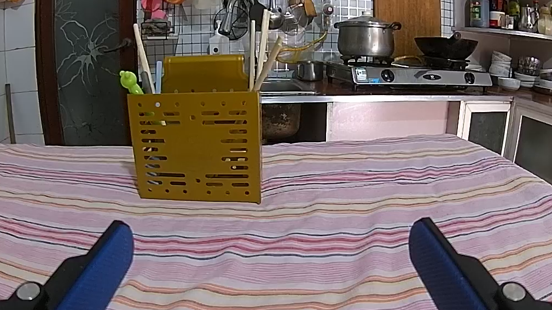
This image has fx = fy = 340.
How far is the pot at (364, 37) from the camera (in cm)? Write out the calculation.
Real size ≈ 23.9 cm
Opposite edges: (337, 37), (394, 40)
Size in the image = sqrt((394 - 337)^2 + (40 - 37)^2) = 57 px
Depth = focal length * real size / size in the image = 340 * 23.9 / 57 = 142.6 cm
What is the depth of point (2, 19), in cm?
143.3
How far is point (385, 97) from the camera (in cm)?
114.6
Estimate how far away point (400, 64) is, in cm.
135.3
